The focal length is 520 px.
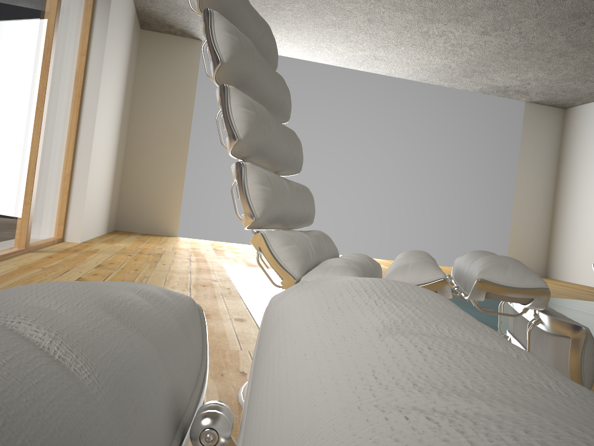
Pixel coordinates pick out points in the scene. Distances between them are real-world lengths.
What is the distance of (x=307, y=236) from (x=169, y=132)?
5551 mm

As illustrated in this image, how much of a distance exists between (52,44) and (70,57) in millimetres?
579

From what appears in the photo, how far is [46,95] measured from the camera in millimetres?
3221

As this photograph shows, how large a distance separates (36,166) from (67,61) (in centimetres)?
94

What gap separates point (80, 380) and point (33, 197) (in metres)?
3.43

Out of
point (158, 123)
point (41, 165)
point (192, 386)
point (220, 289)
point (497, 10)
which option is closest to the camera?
point (192, 386)

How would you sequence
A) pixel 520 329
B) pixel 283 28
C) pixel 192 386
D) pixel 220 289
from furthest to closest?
pixel 283 28 → pixel 220 289 → pixel 520 329 → pixel 192 386

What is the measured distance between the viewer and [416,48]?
5.75 meters

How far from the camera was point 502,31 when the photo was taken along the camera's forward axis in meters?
5.00

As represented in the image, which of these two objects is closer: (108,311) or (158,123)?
(108,311)

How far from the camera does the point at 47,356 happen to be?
0.18 metres

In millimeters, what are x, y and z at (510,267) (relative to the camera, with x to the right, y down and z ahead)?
(380, 79, 933)

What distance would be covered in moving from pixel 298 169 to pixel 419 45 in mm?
4695

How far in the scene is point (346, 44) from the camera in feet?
19.4

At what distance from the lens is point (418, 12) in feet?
15.7

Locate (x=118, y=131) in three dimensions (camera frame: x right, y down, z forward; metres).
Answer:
(-1.90, -0.98, 5.56)

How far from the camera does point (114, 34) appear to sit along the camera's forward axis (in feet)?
14.8

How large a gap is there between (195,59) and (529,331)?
20.0ft

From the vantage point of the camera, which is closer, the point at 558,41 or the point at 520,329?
the point at 520,329

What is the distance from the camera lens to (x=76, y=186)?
13.8ft

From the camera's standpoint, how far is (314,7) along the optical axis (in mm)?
4989

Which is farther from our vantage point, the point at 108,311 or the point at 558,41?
the point at 558,41

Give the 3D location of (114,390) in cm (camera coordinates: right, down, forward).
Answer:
(-7, 6, 20)
